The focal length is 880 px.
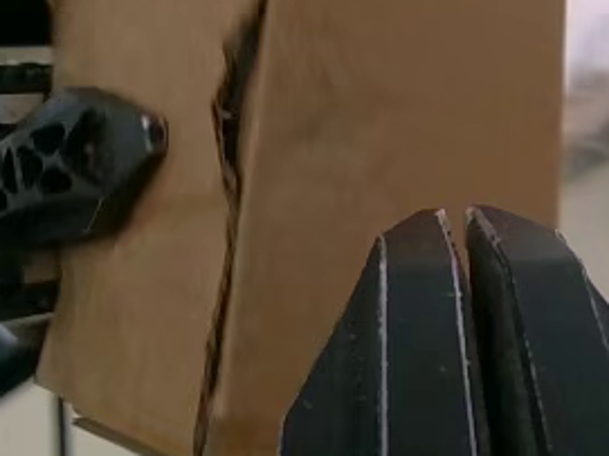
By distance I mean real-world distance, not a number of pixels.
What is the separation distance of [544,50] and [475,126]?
0.023 metres

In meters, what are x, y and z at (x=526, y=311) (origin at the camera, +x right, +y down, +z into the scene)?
(0.018, 0.007, 0.071)

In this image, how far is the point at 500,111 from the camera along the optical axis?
0.144 m

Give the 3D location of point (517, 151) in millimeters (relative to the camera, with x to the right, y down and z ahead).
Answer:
(36, -13, 146)

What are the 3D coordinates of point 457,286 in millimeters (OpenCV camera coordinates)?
(13, 5, 74)

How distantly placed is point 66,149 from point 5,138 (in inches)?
1.68

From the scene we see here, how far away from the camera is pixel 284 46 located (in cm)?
12.1

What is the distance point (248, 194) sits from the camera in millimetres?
120

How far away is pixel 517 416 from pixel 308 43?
0.072 m

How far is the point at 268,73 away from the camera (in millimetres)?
120

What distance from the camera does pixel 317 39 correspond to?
124mm

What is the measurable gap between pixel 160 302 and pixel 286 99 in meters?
0.040

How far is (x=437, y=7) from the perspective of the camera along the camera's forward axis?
135 millimetres

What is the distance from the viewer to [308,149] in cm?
12.4

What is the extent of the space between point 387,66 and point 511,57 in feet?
0.090

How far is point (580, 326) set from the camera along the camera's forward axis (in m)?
0.070

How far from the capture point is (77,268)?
18.5 centimetres

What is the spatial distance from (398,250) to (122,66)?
10.2cm
